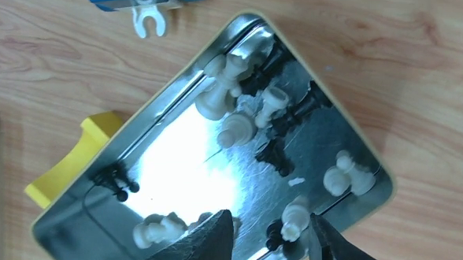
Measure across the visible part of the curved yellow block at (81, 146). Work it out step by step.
Real span ≈ 8.0 cm
Edges: (34, 201), (112, 112)
Span in pixels = sqrt((112 - 34)^2 + (201 - 112)^2) = 118 px
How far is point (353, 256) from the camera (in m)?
0.094
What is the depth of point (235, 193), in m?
0.228
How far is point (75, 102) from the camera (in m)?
0.224
